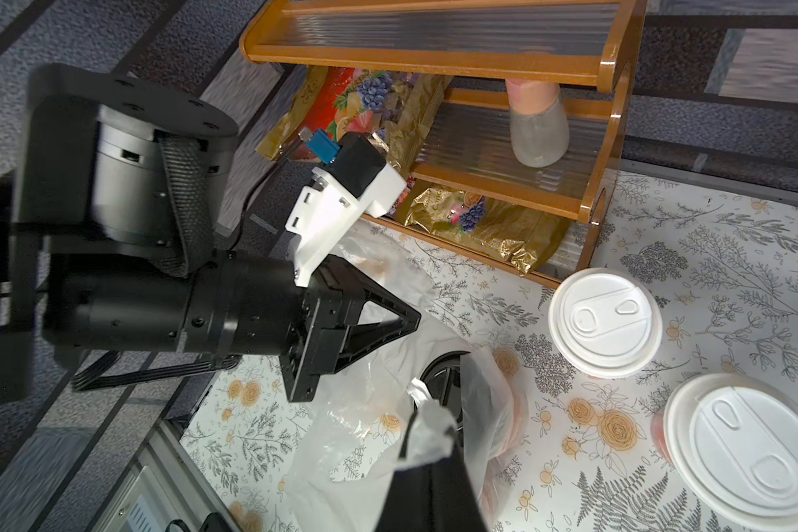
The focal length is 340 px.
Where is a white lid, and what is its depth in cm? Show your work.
Position in the image: (744, 443)
Edges: (702, 499), (797, 405)
Apparent span = sqrt((797 - 702)^2 + (499 - 405)^2) = 134 px
True span: about 8.7 cm
Distance = focal length * true span / apparent span = 340 * 8.7 / 134 = 22.1 cm
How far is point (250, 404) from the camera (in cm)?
59.1
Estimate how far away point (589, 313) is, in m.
0.30
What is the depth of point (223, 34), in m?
0.55
